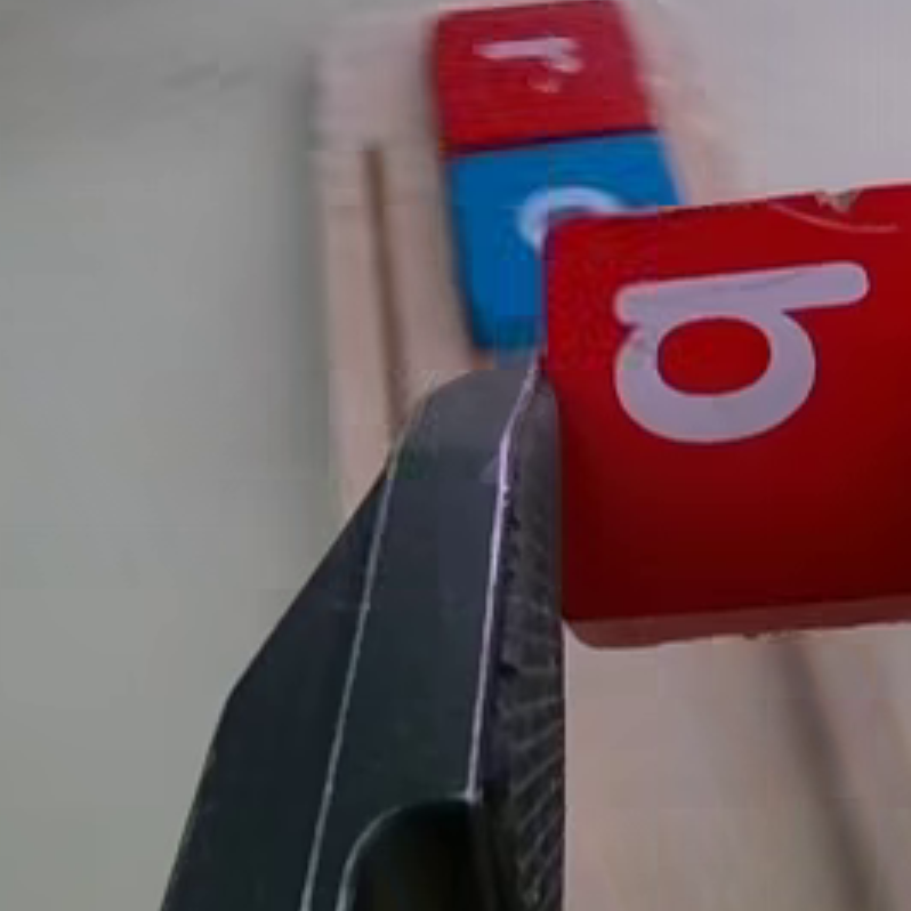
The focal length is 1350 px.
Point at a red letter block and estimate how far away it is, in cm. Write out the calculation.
Location: (768, 364)
Edges: (751, 203), (790, 629)
Span in pixels = sqrt((790 - 751)^2 + (629 - 203)^2) = 428 px
Real span: about 3.2 cm
Distance from the camera = focal length * real span / span in pixels = 1350 * 3.2 / 428 = 10.1 cm
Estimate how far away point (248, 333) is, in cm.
19.0
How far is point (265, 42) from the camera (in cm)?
23.0
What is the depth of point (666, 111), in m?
0.212
